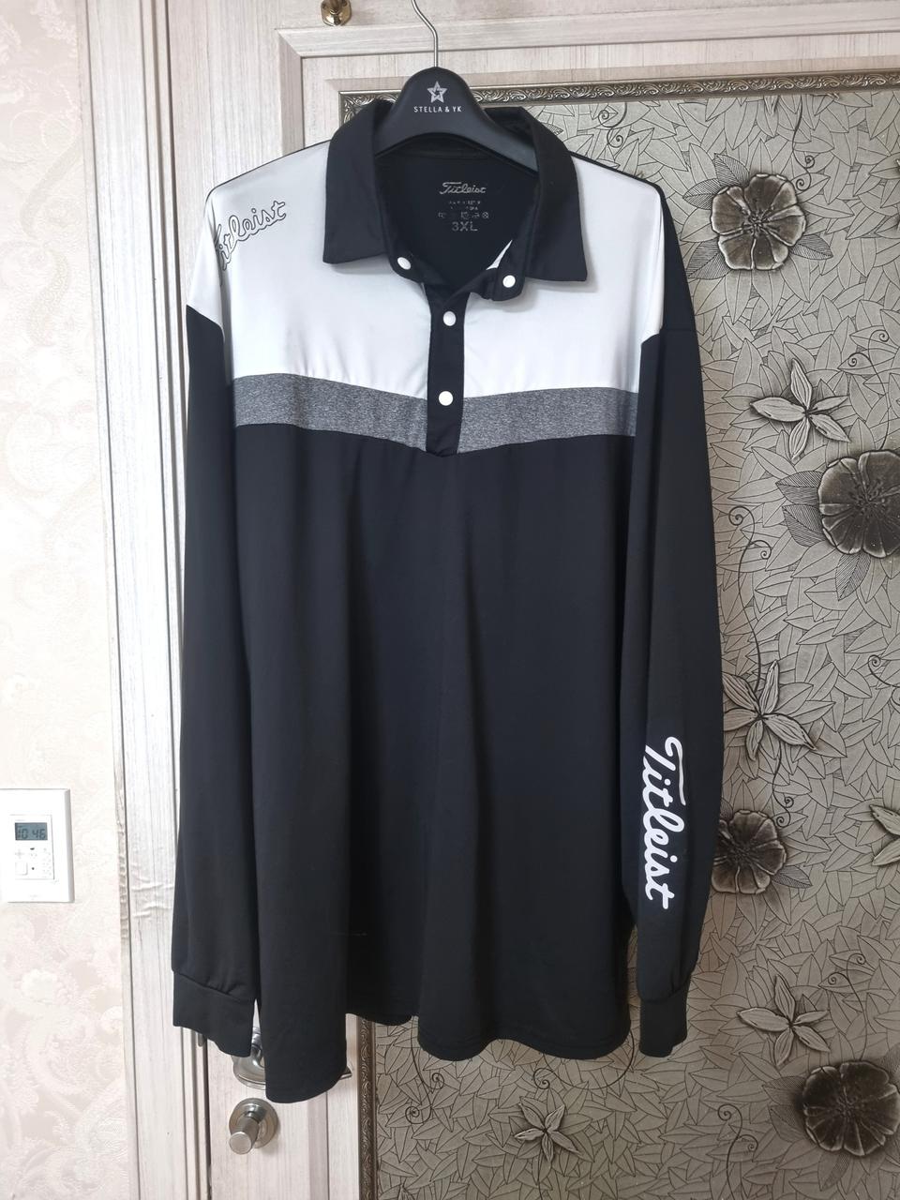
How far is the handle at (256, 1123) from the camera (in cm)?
92.0
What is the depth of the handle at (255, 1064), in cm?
90.2
